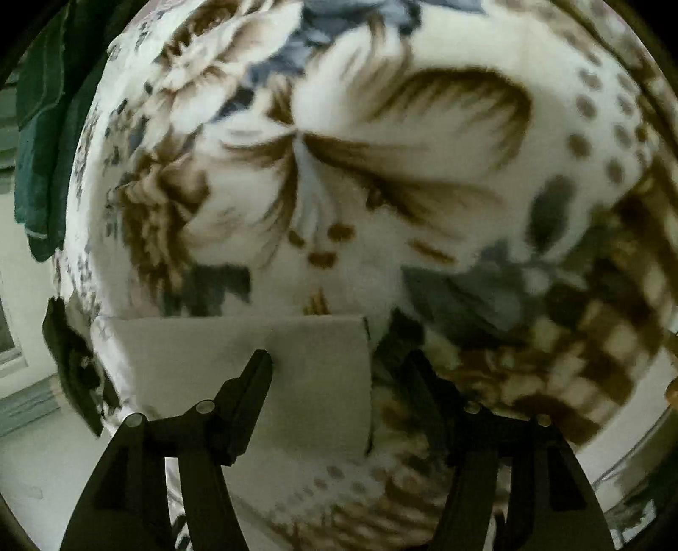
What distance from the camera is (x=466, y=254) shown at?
0.073m

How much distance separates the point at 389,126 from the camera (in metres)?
0.069

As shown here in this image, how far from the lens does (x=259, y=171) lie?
0.090 metres

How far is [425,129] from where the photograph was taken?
0.213ft

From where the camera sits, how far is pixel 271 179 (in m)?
0.089

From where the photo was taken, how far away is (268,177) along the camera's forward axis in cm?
9.0

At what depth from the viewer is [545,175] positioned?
0.175ft
